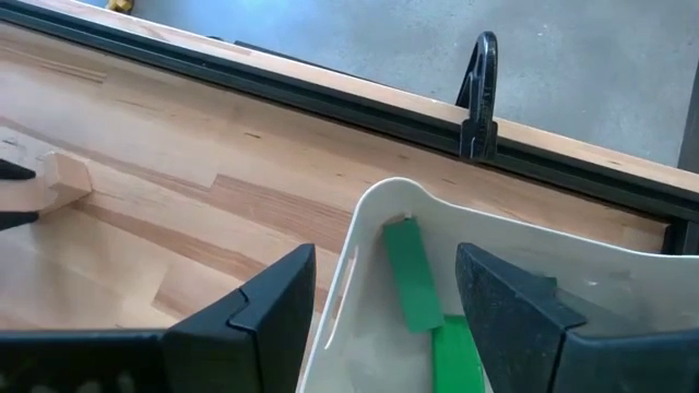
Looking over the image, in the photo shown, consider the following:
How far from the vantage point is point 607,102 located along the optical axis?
1207 millimetres

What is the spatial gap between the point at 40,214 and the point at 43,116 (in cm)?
9.8

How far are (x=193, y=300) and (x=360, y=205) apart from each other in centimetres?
16.8

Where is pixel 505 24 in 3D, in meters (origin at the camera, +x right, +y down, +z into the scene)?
(0.557, -0.648, 1.315)

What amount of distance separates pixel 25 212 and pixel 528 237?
14.79 inches

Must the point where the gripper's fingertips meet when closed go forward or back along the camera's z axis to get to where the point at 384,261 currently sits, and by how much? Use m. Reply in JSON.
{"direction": "forward", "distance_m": 0.150}

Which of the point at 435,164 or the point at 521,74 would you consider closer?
the point at 435,164

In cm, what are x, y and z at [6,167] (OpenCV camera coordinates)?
(-28.2, -2.4, 28.3)

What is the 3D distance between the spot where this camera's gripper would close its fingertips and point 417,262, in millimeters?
137

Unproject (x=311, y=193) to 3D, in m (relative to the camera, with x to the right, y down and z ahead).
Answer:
(-0.035, -0.003, 0.282)

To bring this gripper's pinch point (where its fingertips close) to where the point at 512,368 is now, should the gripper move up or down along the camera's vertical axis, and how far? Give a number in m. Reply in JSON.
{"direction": "down", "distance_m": 0.018}

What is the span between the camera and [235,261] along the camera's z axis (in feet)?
0.902

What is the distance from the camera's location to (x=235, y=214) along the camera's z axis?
284mm

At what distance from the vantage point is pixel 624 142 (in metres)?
1.167

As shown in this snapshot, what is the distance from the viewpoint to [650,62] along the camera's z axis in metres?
1.232

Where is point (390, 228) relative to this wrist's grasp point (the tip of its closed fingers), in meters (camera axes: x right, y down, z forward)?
(0.014, 0.003, 0.139)

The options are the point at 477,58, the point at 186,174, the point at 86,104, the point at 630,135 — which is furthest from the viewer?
the point at 630,135

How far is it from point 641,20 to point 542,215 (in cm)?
150.9

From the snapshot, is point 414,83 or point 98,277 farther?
point 414,83

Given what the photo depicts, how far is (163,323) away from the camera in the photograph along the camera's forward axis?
26.9 centimetres

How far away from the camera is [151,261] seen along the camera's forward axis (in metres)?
0.282

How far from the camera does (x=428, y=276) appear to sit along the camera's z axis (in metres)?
0.237

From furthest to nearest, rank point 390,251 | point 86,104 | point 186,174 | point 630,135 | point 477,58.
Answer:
1. point 630,135
2. point 86,104
3. point 186,174
4. point 477,58
5. point 390,251

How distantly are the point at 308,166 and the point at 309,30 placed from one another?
50.57 inches

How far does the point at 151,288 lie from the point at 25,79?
252mm

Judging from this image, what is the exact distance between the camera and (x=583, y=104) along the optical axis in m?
1.212

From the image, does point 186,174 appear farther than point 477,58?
Yes
